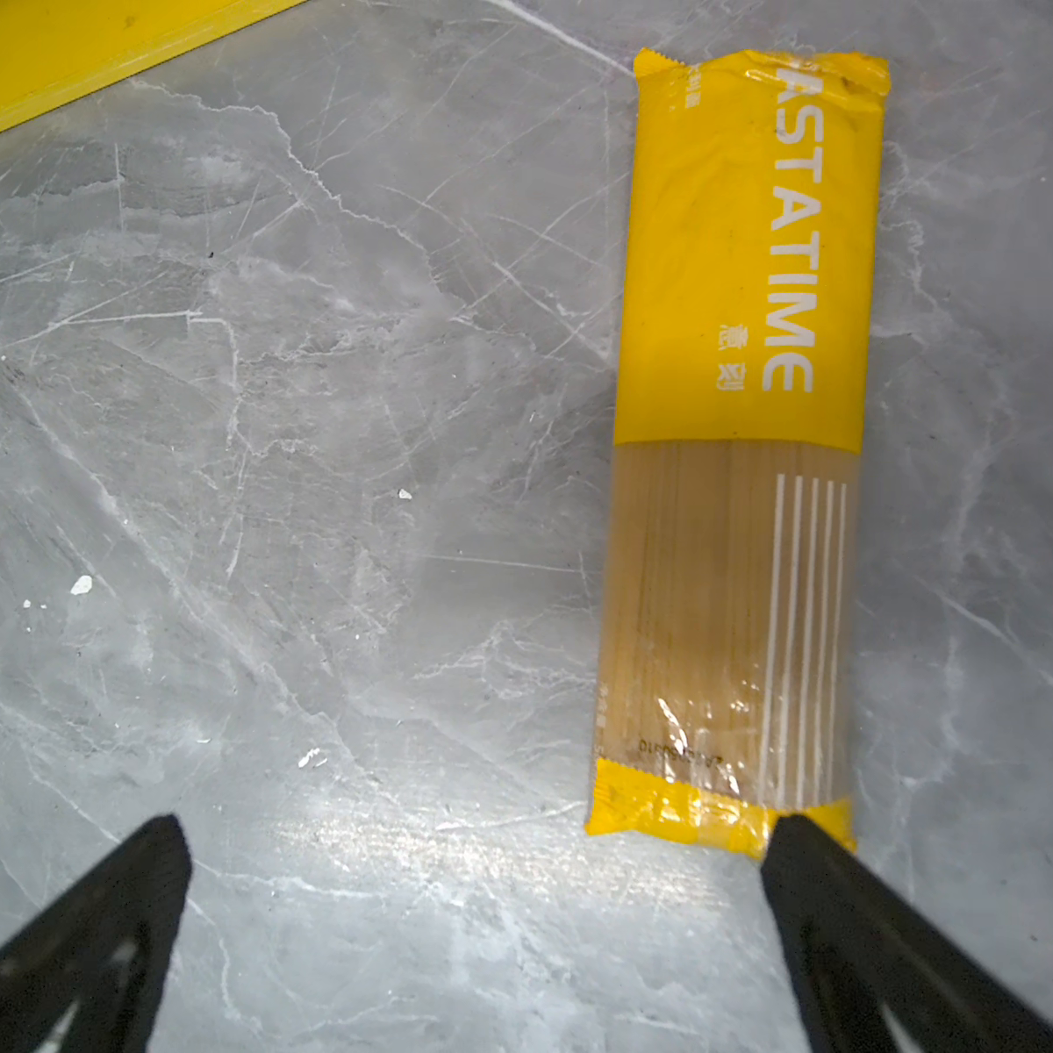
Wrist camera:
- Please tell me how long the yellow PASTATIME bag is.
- 258 millimetres
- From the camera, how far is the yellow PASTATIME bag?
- 202 millimetres
